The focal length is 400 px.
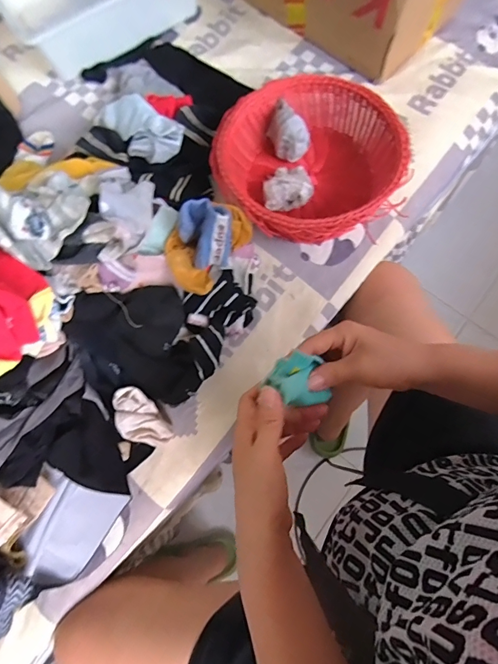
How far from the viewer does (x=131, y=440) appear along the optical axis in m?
0.533

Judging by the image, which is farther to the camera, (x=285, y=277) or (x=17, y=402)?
(x=285, y=277)

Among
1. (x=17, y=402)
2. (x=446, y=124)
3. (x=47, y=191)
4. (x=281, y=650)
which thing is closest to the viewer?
(x=281, y=650)

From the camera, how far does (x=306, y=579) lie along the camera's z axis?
333mm

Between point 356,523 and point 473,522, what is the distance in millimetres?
156

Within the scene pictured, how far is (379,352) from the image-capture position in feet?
1.247

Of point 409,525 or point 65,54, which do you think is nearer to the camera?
point 409,525

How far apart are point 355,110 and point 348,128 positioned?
38 millimetres

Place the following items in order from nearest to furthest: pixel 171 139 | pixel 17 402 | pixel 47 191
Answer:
pixel 17 402
pixel 47 191
pixel 171 139

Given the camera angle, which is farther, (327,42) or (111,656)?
(327,42)

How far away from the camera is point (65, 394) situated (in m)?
0.489

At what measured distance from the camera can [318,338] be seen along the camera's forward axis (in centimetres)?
39.3

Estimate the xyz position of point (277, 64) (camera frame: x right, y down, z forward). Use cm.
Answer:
(5.4, -51.1, 75.4)

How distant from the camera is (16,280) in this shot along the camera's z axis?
0.455 meters

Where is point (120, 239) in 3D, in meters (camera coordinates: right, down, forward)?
(-0.170, -0.123, 0.527)

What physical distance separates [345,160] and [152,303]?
0.421m

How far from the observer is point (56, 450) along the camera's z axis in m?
0.491

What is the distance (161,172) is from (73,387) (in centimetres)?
35.6

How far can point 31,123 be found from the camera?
70.4 cm

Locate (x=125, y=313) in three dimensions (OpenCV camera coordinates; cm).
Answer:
(-15.9, -2.4, 51.5)

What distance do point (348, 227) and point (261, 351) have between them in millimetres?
216

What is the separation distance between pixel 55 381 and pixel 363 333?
0.370m

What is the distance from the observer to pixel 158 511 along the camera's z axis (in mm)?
558
